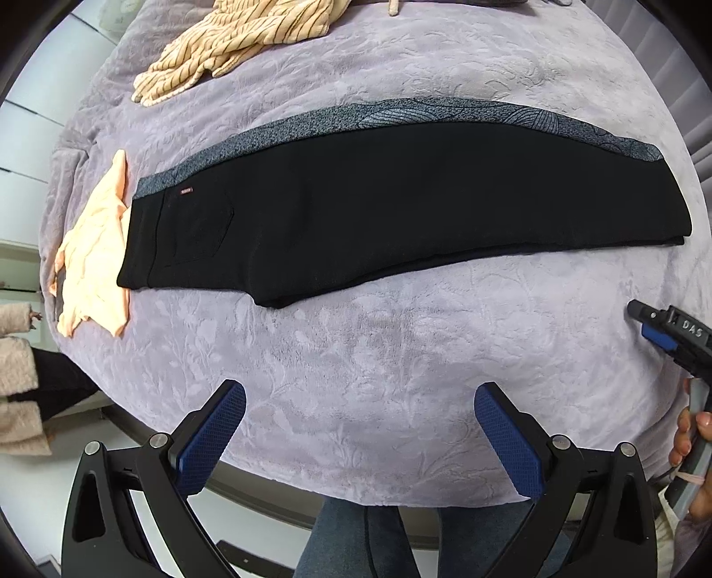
**Question:** Where in the image do you see a lilac blanket, and how far from the camera (in centimeters)? (Use 'None' if it's out of view.)
**Answer:** (378,347), 23.4 centimetres

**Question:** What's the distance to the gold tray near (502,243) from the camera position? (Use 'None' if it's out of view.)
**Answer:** None

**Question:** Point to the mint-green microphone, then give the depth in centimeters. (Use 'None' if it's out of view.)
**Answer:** None

